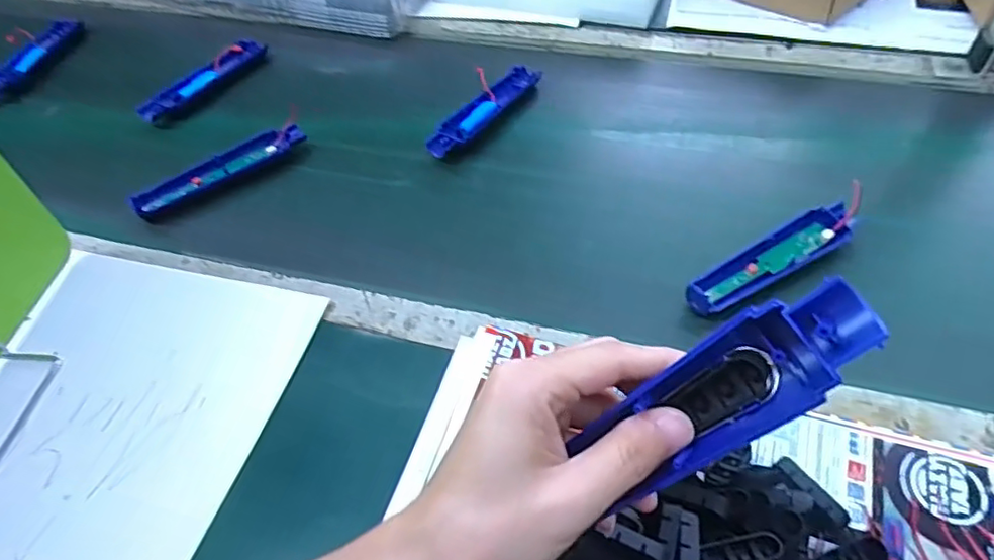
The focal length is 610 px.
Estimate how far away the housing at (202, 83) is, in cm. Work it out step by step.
Edges: (145, 121), (263, 44)
Physical span ≈ 17.1 cm
Apparent span = sqrt((263 - 145)^2 + (121 - 44)^2) = 141 px
Distance from the camera = focal length * physical span / apparent span = 610 * 17.1 / 141 = 74.0 cm
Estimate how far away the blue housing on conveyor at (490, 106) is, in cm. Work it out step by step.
Edges: (426, 149), (522, 65)
Physical span ≈ 13.7 cm
Apparent span = sqrt((522 - 426)^2 + (149 - 65)^2) = 128 px
Distance from the camera = focal length * physical span / apparent span = 610 * 13.7 / 128 = 65.3 cm
